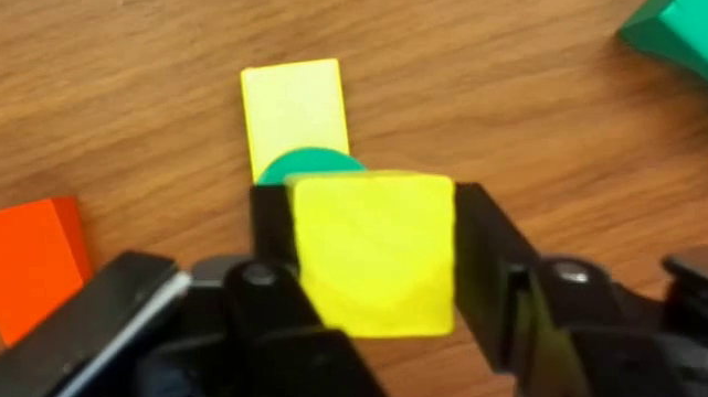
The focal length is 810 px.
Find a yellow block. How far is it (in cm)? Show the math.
Position in the image: (376, 220)
Edges: (372, 172), (372, 336)
Size in the image = 336 - 172 = 164 px
Physical size: about 3.2 cm
Depth = focal length * physical size / size in the image = 810 * 3.2 / 164 = 15.8 cm
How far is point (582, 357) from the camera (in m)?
0.095
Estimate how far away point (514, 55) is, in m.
0.250
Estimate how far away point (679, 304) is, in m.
0.124
